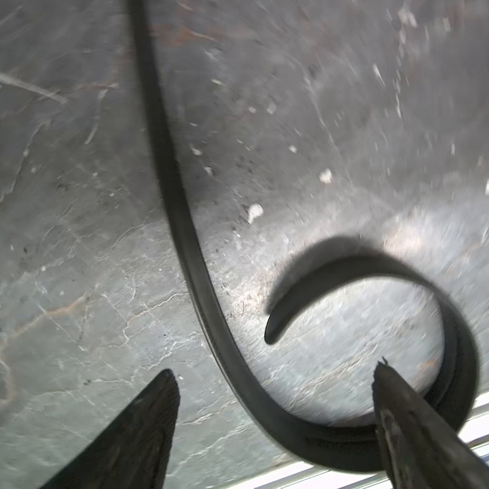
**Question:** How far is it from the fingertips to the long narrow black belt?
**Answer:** 6.1 inches

